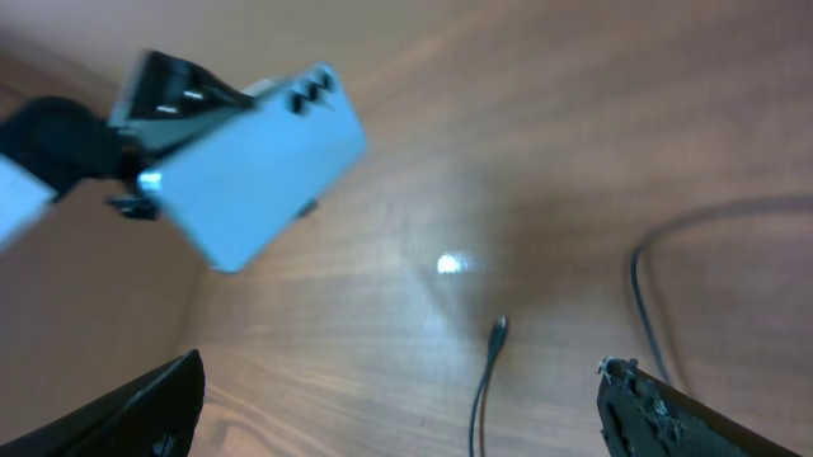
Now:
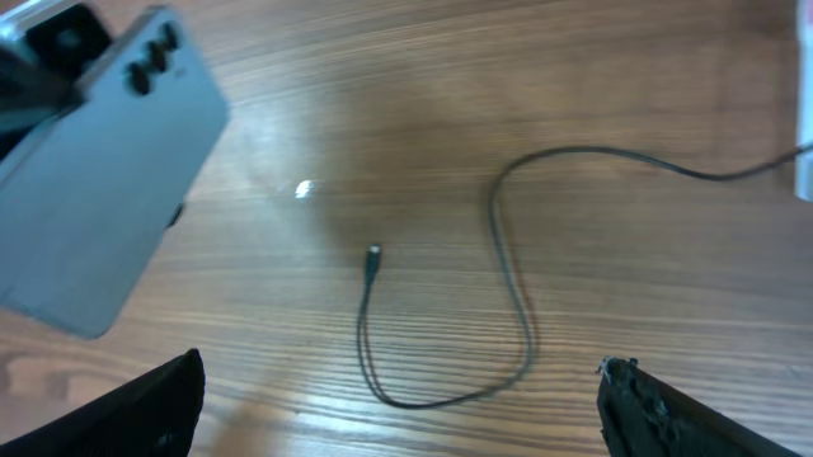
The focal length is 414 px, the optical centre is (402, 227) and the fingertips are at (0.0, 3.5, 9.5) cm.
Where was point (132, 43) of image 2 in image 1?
[296, 78]
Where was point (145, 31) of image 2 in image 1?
[306, 72]
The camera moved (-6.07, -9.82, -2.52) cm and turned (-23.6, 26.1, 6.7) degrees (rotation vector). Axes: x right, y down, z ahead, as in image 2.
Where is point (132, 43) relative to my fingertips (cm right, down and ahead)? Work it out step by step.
Same point in image 1: (296, 78)
Lens distortion: small
Without the rotation = (296, 78) rotated by (23.6, -26.1, -6.7) degrees = (-99, -238)
Disparity in y = -238 - 43 = -281 px
Pixels from centre = -238 - 227 = -465 px
Depth = (focal length · move down - pixels from centre · move ahead) / disparity = (414 · (-9.82) - (-465) · (-2.52)) / (-281) = (-4065.48 - 1171.8) / (-281) = -5237.28 / (-281) = 18.6 cm
Right of the camera ≈ -12.3 cm
Down from the camera ≈ -8.4 cm
Offset = (right, down, depth) - fingertips = (-12.3, -8.4, 18.6) - (0.0, 3.5, 9.5) = (-12.3, -11.9, 9.1) cm
Between the fingers? no
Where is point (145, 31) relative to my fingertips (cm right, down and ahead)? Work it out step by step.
Same point in image 1: (306, 72)
Lens distortion: small
Without the rotation = (306, 72) rotated by (23.6, -26.1, -6.7) degrees = (-80, -248)
Disparity in y = -248 - 31 = -279 px
Pixels from centre = -248 - 227 = -475 px
Depth = (focal length · move down - pixels from centre · move ahead) / disparity = (414 · (-9.82) - (-475) · (-2.52)) / (-279) = (-4065.48 - 1197) / (-279) = -5262.48 / (-279) = 18.9 cm
Right of the camera ≈ -11.9 cm
Down from the camera ≈ -9.1 cm
Offset = (right, down, depth) - fingertips = (-11.9, -9.1, 18.9) - (0.0, 3.5, 9.5) = (-11.9, -12.6, 9.4) cm
Between the fingers? no
